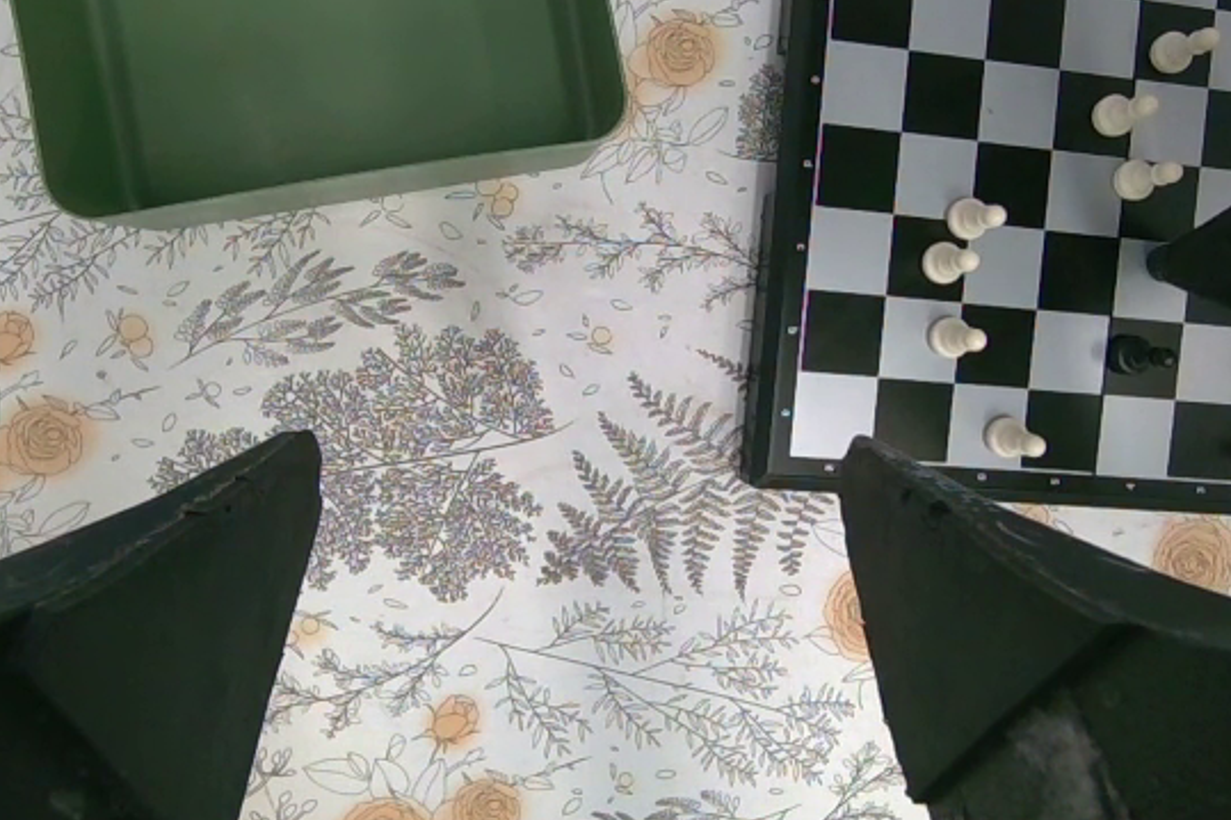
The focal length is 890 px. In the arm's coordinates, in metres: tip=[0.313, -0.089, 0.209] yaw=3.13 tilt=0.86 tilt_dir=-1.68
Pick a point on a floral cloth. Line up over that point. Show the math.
Floral cloth: pixel (574, 658)
Going straight down, the gripper lands at: (519, 382)
Error right in the image ~ 0.024 m
Error up in the image ~ -0.110 m
Image right, in the arm's axes = (cos(yaw), sin(yaw)) = (cos(3.13), sin(3.13)) = (-1.000, 0.012)
Image up, in the arm's axes = (-sin(yaw), cos(yaw)) = (-0.012, -1.000)
Move = error right * image right + error up * image up = 0.024 * (-1.000, 0.012) + (-0.110) * (-0.012, -1.000) = (-0.023, 0.110) m
Target = tip + move = (0.313, -0.089) + (-0.023, 0.110) = (0.290, 0.021) m
Distance to move = sqrt((-0.023)**2 + 0.110**2) = 0.112 m
Lined up before the move (within 0.02 m)? 0.112 >= 0.02, so no
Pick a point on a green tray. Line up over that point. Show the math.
Green tray: pixel (208, 87)
Going straight down, the gripper lands at: (519, 382)
Error right in the image ~ -0.116 m
Error up in the image ~ 0.108 m
Image right, in the arm's axes = (cos(yaw), sin(yaw)) = (cos(3.13), sin(3.13)) = (-1.000, 0.012)
Image up, in the arm's axes = (-sin(yaw), cos(yaw)) = (-0.012, -1.000)
Move = error right * image right + error up * image up = -0.116 * (-1.000, 0.012) + 0.108 * (-0.012, -1.000) = (0.115, -0.109) m
Target = tip + move = (0.313, -0.089) + (0.115, -0.109) = (0.428, -0.198) m
Distance to move = sqrt(0.115**2 + (-0.109)**2) = 0.158 m
Lined up before the move (within 0.02 m)? 0.158 >= 0.02, so no
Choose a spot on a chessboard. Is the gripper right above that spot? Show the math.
Chessboard: pixel (955, 44)
Going straight down, the gripper lands at: (519, 382)
Error right in the image ~ 0.165 m
Error up in the image ~ 0.134 m
Image right, in the arm's axes = (cos(yaw), sin(yaw)) = (cos(3.13), sin(3.13)) = (-1.000, 0.012)
Image up, in the arm's axes = (-sin(yaw), cos(yaw)) = (-0.012, -1.000)
Move = error right * image right + error up * image up = 0.165 * (-1.000, 0.012) + 0.134 * (-0.012, -1.000) = (-0.167, -0.132) m
Target = tip + move = (0.313, -0.089) + (-0.167, -0.132) = (0.146, -0.221) m
Distance to move = sqrt((-0.167)**2 + (-0.132)**2) = 0.213 m
Lined up (within 0.02 m)? 0.213 >= 0.02, so no
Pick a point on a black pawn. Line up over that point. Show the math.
Black pawn: pixel (1133, 352)
Going straight down, the gripper lands at: (519, 382)
Error right in the image ~ 0.246 m
Error up in the image ~ 0.016 m
Image right, in the arm's axes = (cos(yaw), sin(yaw)) = (cos(3.13), sin(3.13)) = (-1.000, 0.012)
Image up, in the arm's axes = (-sin(yaw), cos(yaw)) = (-0.012, -1.000)
Move = error right * image right + error up * image up = 0.246 * (-1.000, 0.012) + 0.016 * (-0.012, -1.000) = (-0.246, -0.013) m
Target = tip + move = (0.313, -0.089) + (-0.246, -0.013) = (0.067, -0.102) m
Distance to move = sqrt((-0.246)**2 + (-0.013)**2) = 0.246 m
Lined up before the move (within 0.02 m)? 0.246 >= 0.02, so no
